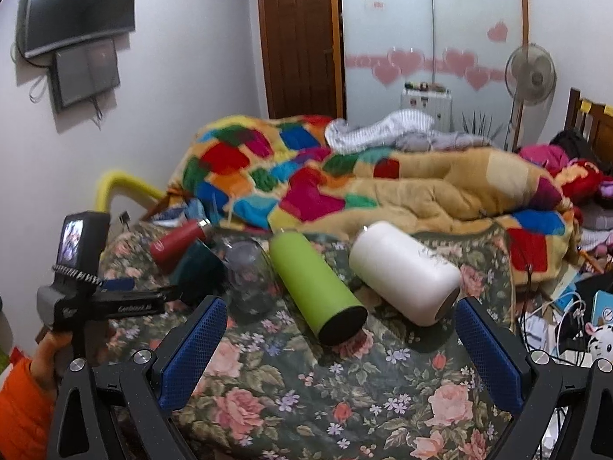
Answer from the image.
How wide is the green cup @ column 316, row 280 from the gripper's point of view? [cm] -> 6.2 cm
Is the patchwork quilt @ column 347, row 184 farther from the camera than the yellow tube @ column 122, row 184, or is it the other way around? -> the yellow tube
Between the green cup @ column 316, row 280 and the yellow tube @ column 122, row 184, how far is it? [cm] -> 142.0 cm
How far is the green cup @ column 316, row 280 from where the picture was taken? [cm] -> 31.0 cm
